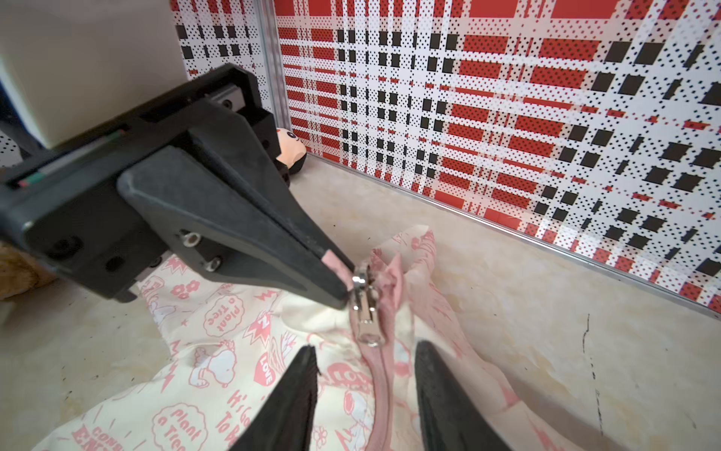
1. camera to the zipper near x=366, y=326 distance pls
4 inches.
